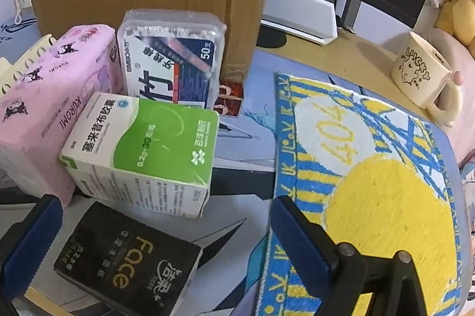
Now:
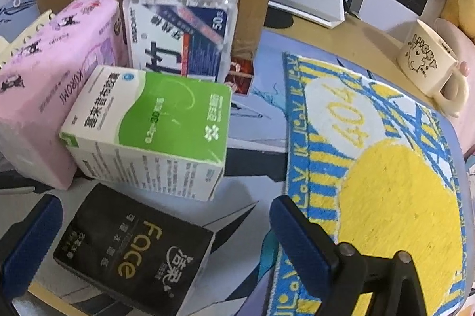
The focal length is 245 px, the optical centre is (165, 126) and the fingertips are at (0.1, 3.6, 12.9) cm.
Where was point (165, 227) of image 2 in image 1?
[156, 243]
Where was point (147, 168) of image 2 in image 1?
[140, 189]
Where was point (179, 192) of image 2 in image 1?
[170, 210]
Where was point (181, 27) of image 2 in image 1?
[171, 57]
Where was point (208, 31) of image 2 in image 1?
[197, 61]
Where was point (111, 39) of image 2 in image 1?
[108, 66]
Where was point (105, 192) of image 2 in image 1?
[102, 209]
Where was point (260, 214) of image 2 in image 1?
[246, 231]
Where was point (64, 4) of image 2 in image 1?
[63, 29]
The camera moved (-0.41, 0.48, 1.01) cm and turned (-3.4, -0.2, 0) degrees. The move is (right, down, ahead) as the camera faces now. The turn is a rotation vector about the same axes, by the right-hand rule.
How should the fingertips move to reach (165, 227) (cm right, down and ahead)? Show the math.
In image 1: (156, 243)
Lens distortion: too large to triangulate
Depth ≈ 10.4 cm
Right of the camera ≈ 0.0 cm
Down from the camera ≈ 4.6 cm
Offset = (right, down, depth) - fingertips = (0.0, 4.6, 10.4) - (0.1, 3.6, 12.9) = (-0.1, 1.0, -2.5) cm
Is that point where the fingertips would close? maybe
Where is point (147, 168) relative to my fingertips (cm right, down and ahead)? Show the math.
In image 1: (140, 189)
Lens distortion: small
Without the rotation = (140, 189) rotated by (3.4, 0.2, 0) degrees = (141, 174)
Disparity in x = 141 - 147 = -6 px, too small to triangulate
Depth ≈ 10.9 cm
Right of the camera = (x - centre x) · depth / focal length = (147 - 165) · 10.9 / 245 = -0.8 cm
Down from the camera = (y - centre y) · depth / focal length = (168 - 126) · 10.9 / 245 = 1.9 cm
Offset = (right, down, depth) - fingertips = (-0.8, 1.9, 10.9) - (0.1, 3.6, 12.9) = (-0.9, -1.7, -2.0) cm
Is that point where the fingertips would close? no
